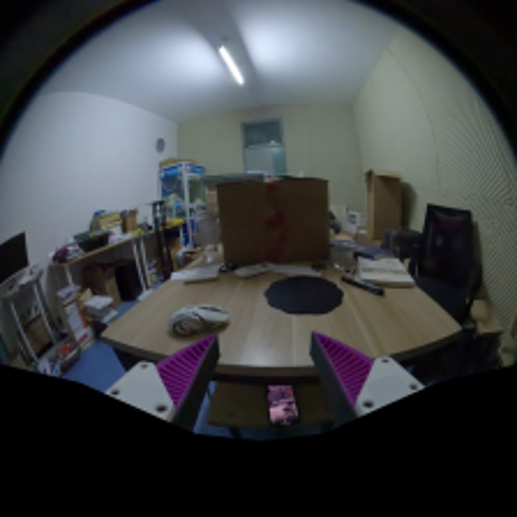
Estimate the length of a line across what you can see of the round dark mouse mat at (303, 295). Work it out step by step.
Physical span ≈ 19.4 cm
Edge pixels: (266, 295), (342, 295)
Span in the image = 342 − 266 = 76 px
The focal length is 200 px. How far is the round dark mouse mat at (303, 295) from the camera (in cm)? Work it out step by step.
Depth = focal length × physical span ÷ span in the image = 200 × 19.4 ÷ 76 = 51.1 cm
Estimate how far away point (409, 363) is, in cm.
24.6
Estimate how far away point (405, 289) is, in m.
0.440
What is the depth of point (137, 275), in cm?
221.9
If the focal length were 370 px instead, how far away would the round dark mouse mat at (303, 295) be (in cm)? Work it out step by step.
Depth = focal length × physical span ÷ span in the image = 370 × 19.4 ÷ 76 = 94.4 cm
